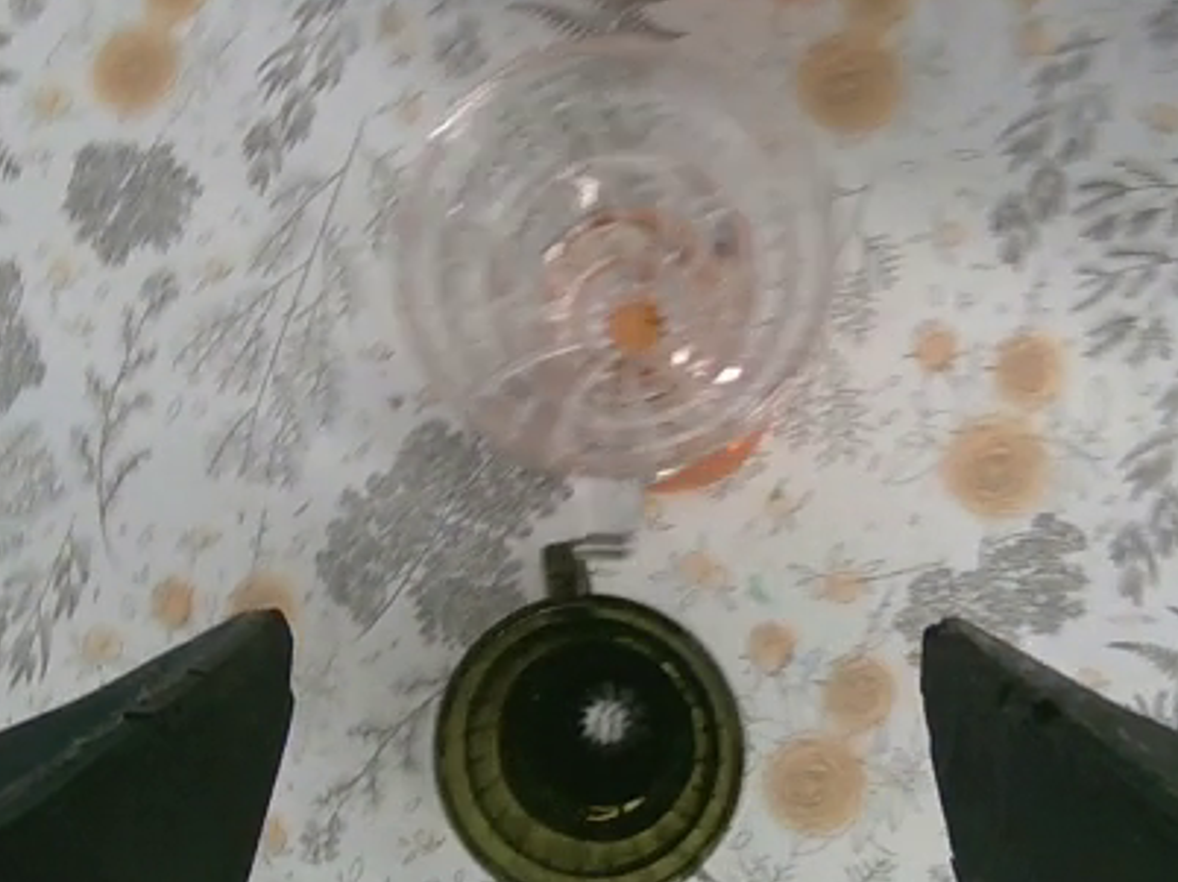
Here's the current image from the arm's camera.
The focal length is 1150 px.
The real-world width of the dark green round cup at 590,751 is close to 0.104m.
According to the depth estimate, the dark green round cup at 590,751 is 0.460m from the camera.
